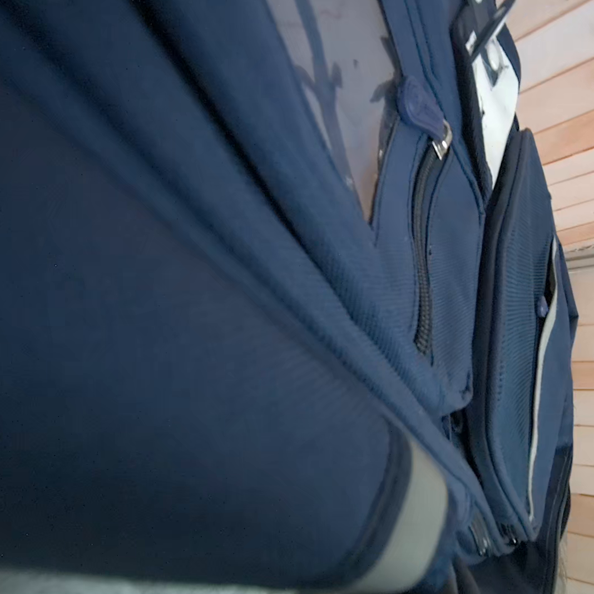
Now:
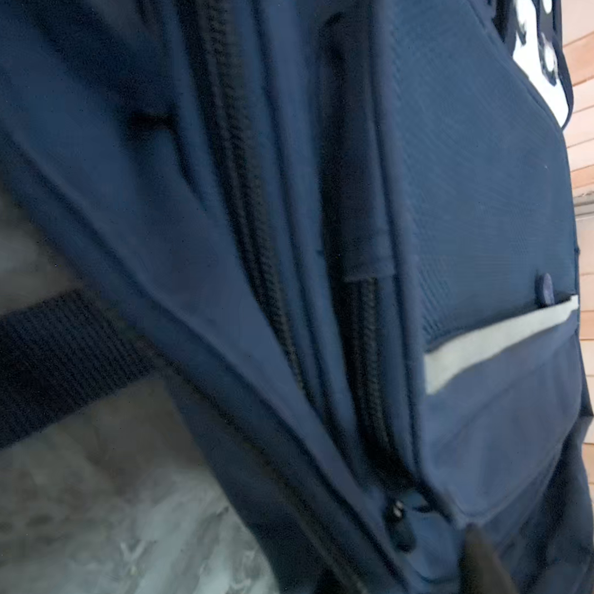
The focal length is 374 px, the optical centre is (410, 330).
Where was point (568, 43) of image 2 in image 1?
[555, 126]
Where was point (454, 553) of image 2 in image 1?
moved
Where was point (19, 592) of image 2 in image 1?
out of view
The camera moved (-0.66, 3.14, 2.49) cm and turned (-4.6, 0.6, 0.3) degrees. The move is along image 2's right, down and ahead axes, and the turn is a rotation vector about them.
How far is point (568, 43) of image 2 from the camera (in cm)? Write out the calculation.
Match in image 1: (555, 126)
Lens distortion: small, but non-square pixels can throw off triangulation
Estimated depth ≈ 47.9 cm
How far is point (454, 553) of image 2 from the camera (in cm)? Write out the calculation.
Match in image 1: it moved, so can't triangulate
Estimated depth ≈ 8.6 cm
